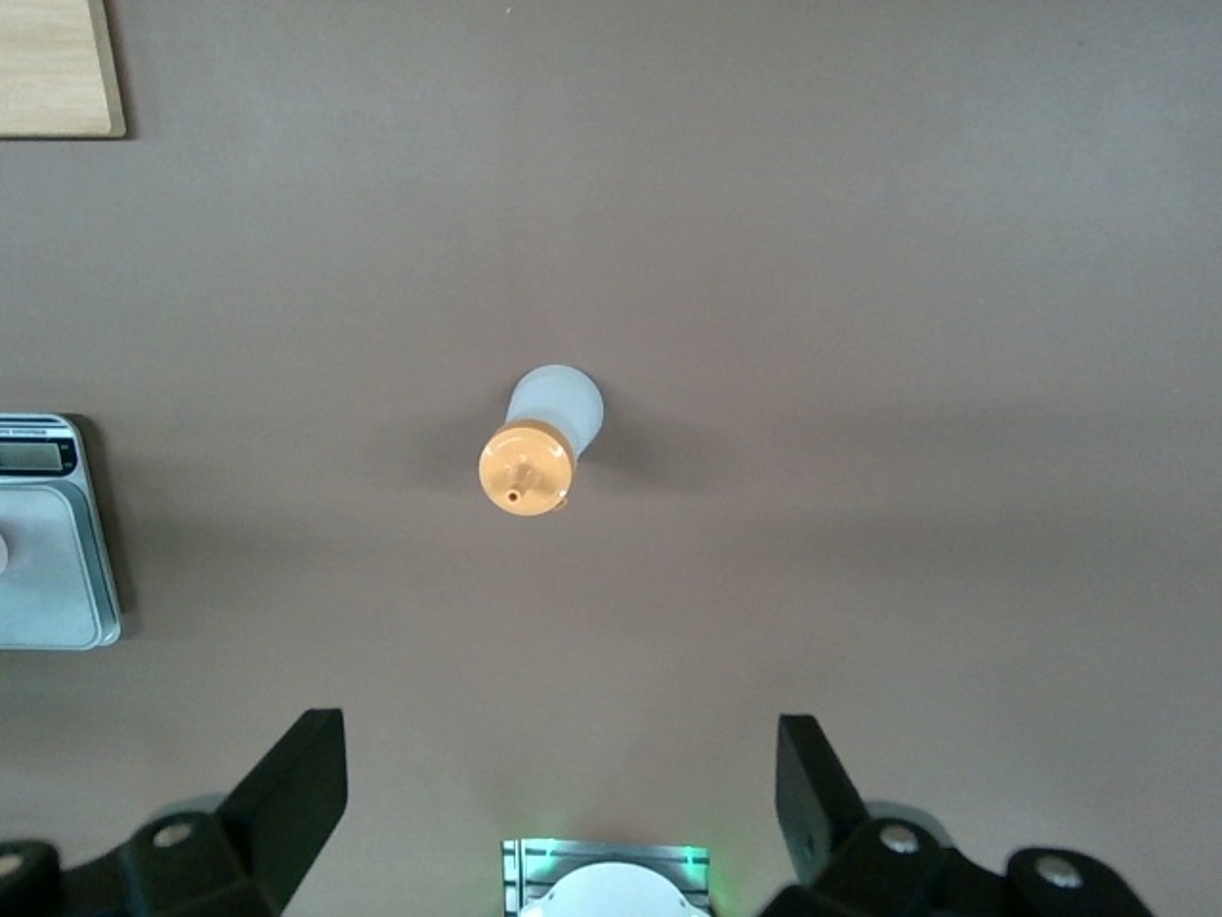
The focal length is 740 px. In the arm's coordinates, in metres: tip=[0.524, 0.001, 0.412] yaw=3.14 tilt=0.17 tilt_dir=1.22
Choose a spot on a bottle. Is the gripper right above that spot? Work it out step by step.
Bottle: pixel (543, 446)
Spot straight below the gripper: (626, 393)
Gap right in the image ≈ -0.041 m
Gap up in the image ≈ 0.000 m
Image right, in the arm's axes = (cos(yaw), sin(yaw)) = (cos(3.14), sin(3.14)) = (-1.000, 0.002)
Image up, in the arm's axes = (-sin(yaw), cos(yaw)) = (-0.002, -1.000)
Move = gap right × image right + gap up × image up = -0.041 × (-1.000, 0.002) + 0.000 × (-0.002, -1.000) = (0.041, 0.000) m
New position = tip + move = (0.524, 0.001) + (0.041, 0.000) = (0.565, 0.001) m
Distance to move = √(0.041² + 0.000²) = 0.041 m
Lined up (within 0.02 m)? 0.041 ≥ 0.02, so no
